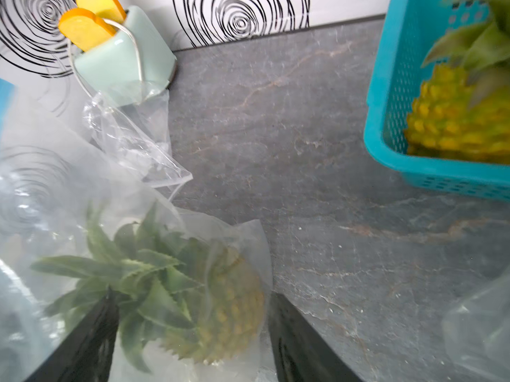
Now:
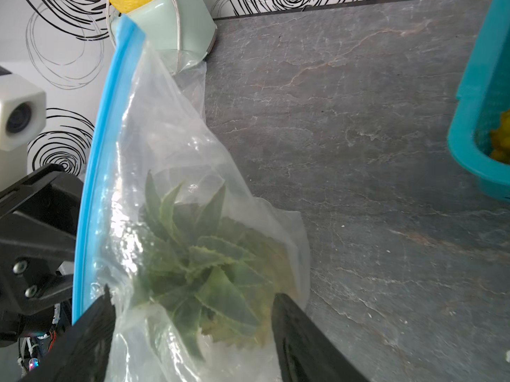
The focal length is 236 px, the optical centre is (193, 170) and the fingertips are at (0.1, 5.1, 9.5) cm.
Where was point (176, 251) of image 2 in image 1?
[113, 266]
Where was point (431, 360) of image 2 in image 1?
[386, 344]
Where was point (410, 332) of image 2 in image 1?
[366, 320]
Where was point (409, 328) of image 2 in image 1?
[365, 316]
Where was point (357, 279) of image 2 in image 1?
[317, 277]
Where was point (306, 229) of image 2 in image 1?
[267, 236]
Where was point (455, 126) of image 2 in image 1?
[368, 128]
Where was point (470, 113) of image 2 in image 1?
[378, 116]
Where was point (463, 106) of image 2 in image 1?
[372, 111]
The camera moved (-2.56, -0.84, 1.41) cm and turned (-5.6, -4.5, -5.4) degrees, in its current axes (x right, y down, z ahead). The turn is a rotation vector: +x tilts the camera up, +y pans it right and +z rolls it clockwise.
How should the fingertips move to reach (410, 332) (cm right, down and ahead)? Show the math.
Same point in image 1: (366, 320)
Lens distortion: small
Without the rotation = (366, 320) rotated by (5.6, 4.5, 5.4) degrees = (370, 313)
Parallax in x = 370 − 410 = -40 px
Pixels from centre = 370 − 193 = 177 px
Depth = (focal length × move right − pixels from centre × move ahead) / parallax = (236 × (-2.56) − 177 × 1.41) / (-40) = (-604.16 − 249.57) / (-40) = -853.73 / (-40) = 21.3 cm
Right of the camera ≈ 19.7 cm
Down from the camera ≈ 13.6 cm
Offset = (right, down, depth) − fingertips = (19.7, 13.6, 21.3) − (0.1, 5.1, 9.5) = (19.6, 8.5, 11.8) cm
Between the fingers? no
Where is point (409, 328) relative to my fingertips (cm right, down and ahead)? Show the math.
Same point in image 1: (365, 316)
Lens distortion: small
Without the rotation = (365, 316) rotated by (5.6, 4.5, 5.4) degrees = (370, 309)
Parallax in x = 370 − 409 = -39 px
Pixels from centre = 370 − 193 = 177 px
Depth = (focal length × move right − pixels from centre × move ahead) / parallax = (236 × (-2.56) − 177 × 1.41) / (-39) = (-604.16 − 249.57) / (-39) = -853.73 / (-39) = 21.9 cm
Right of the camera ≈ 20.2 cm
Down from the camera ≈ 13.7 cm
Offset = (right, down, depth) − fingertips = (20.2, 13.7, 21.9) − (0.1, 5.1, 9.5) = (20.1, 8.6, 12.4) cm
Between the fingers? no
